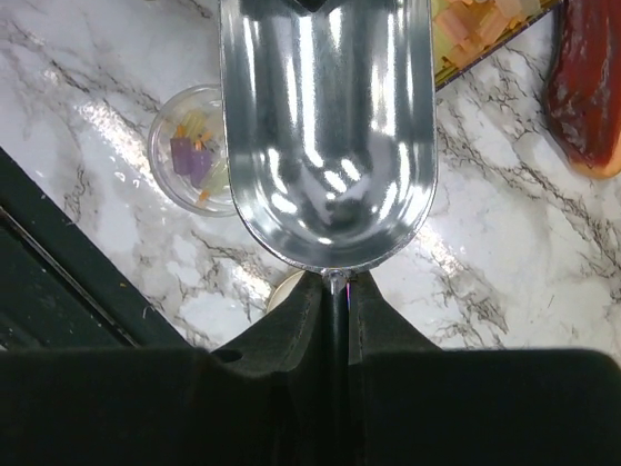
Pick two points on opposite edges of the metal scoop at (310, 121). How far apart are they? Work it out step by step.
Real size ≈ 5.7 cm
Edges: (226, 124), (434, 118)
Apparent size = √((434 - 226)² + (124 - 118)²) = 208 px
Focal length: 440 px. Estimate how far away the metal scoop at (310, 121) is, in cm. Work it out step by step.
Depth = focal length · real size / apparent size = 440 · 5.7 / 208 = 12.1 cm
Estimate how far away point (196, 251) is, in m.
0.334
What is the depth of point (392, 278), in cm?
36.0
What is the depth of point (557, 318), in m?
0.390
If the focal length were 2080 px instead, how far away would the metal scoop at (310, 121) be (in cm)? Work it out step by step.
Depth = focal length · real size / apparent size = 2080 · 5.7 / 208 = 57.0 cm
